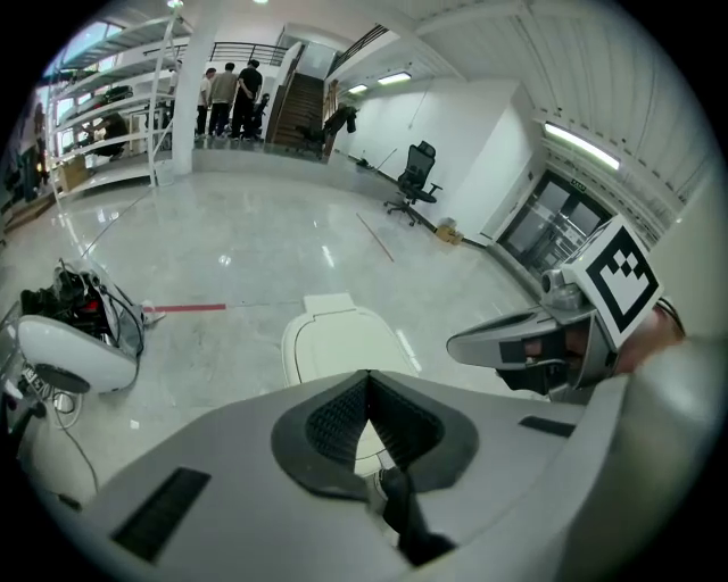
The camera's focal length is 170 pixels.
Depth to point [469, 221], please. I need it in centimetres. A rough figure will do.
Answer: Point [469, 221] has a depth from the camera of 270 cm.
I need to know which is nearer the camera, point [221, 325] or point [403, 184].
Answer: Point [221, 325] and point [403, 184] differ in depth, and the closer of them is point [221, 325].
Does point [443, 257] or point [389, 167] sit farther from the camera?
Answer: Depth comparison of point [443, 257] and point [389, 167]: the farther is point [389, 167].
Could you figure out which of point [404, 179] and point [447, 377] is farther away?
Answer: Of point [404, 179] and point [447, 377], the one with the larger depth is point [404, 179].
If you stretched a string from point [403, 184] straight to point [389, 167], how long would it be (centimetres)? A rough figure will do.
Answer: The straight-line distance between point [403, 184] and point [389, 167] is 167 cm.
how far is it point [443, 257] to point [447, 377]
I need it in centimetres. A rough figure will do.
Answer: Going straight from point [443, 257] to point [447, 377] covers 153 cm.
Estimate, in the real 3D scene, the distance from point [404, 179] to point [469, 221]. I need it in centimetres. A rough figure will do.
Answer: The vector from point [404, 179] to point [469, 221] has a length of 149 cm.
